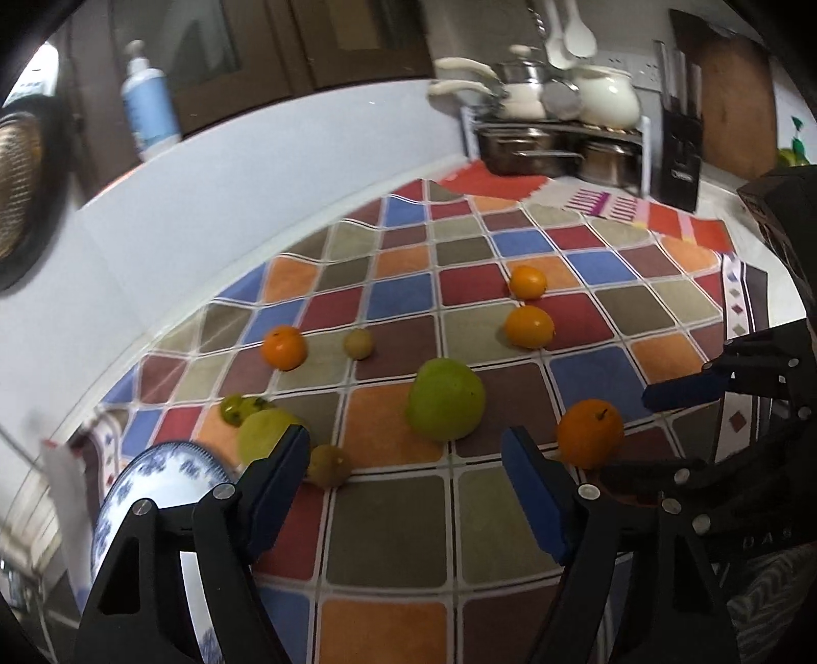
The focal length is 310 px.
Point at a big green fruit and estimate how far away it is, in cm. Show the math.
Pixel: (447, 397)
Edges: (431, 438), (463, 363)
Size in the image = sqrt((463 - 431)^2 + (438 - 363)^2) = 82 px
Actual size: about 4.7 cm
Distance = focal length * actual size / size in the image = 310 * 4.7 / 82 = 17.8 cm
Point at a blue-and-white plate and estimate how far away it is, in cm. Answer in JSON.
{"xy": [171, 473], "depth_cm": 20.0}
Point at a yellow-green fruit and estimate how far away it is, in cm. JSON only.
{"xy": [262, 429], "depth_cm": 17.3}
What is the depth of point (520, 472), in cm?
9.2
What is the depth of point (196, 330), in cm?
33.2
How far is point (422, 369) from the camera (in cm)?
18.3
